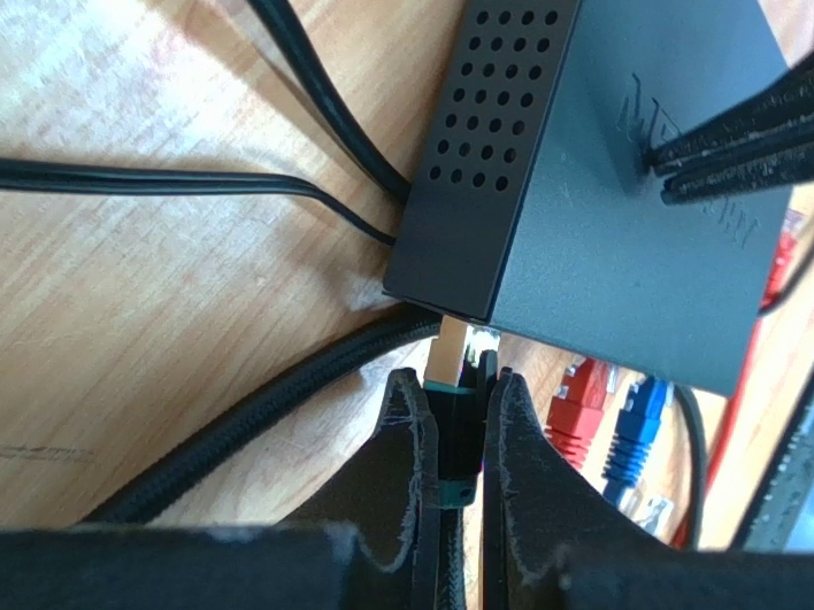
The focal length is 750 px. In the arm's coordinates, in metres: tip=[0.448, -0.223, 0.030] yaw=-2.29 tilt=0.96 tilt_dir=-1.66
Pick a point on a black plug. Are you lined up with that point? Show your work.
Black plug: pixel (461, 427)
Going straight down, the gripper lands at: (404, 369)
Offset right in the image ≈ -0.027 m, after correcting for the viewing angle (in raw pixels, the point is right of the landing spot)
Offset up in the image ≈ 0.014 m, after correcting for the viewing angle (in raw pixels, the point is below the landing spot)
Image right, in the arm's axes = (cos(yaw), sin(yaw)) = (cos(-2.29), sin(-2.29)) = (-0.659, -0.752)
Image up, in the arm's axes = (-sin(yaw), cos(yaw)) = (0.752, -0.659)
Move = offset right * image right + offset up * image up = -0.027 * (-0.659, -0.752) + 0.014 * (0.752, -0.659) = (0.028, 0.011) m
Target = tip + move = (0.448, -0.223) + (0.028, 0.011) = (0.476, -0.212) m
Distance to move = sqrt(0.028^2 + 0.011^2) = 0.030 m
Lined up (within 0.02 m)? 0.030 >= 0.02, so no
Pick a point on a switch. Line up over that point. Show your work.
Switch: pixel (603, 138)
Going straight down, the gripper lands at: (404, 369)
Offset right in the image ≈ 0.027 m
Offset up in the image ≈ 0.049 m
Image right, in the arm's axes = (cos(yaw), sin(yaw)) = (cos(-2.29), sin(-2.29)) = (-0.659, -0.752)
Image up, in the arm's axes = (-sin(yaw), cos(yaw)) = (0.752, -0.659)
Move = offset right * image right + offset up * image up = 0.027 * (-0.659, -0.752) + 0.049 * (0.752, -0.659) = (0.019, -0.053) m
Target = tip + move = (0.448, -0.223) + (0.019, -0.053) = (0.467, -0.276) m
Distance to move = sqrt(0.019^2 + (-0.053)^2) = 0.056 m
Already lined up (within 0.02 m)? 0.056 >= 0.02, so no
